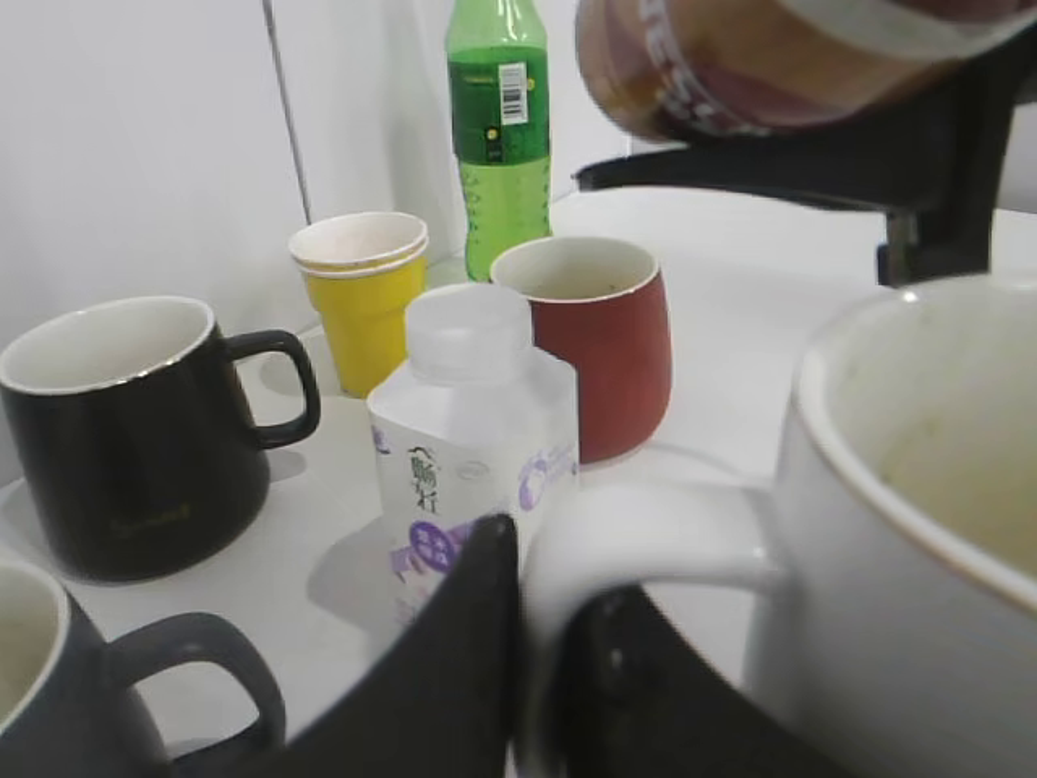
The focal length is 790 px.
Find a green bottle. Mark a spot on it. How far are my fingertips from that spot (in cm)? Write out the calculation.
Where the fingertips would meet: at (537, 596), depth ≈ 12.0 cm
Green bottle: at (495, 123), depth ≈ 46.9 cm
Forward = object depth - fingertip depth = 46.9 - 12.0 = 34.9 cm
Right of the fingertips ≈ -1.7 cm
Down from the fingertips ≈ -17.4 cm
Total distance = sqrt(forward^2 + right^2 + down^2) = sqrt(34.9^2 + (-1.7)^2 + (-17.4)^2) = 39.0 cm
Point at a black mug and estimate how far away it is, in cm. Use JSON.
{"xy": [130, 430], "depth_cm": 29.6}
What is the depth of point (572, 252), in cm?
39.9
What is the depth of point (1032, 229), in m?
0.57
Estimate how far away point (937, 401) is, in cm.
11.3
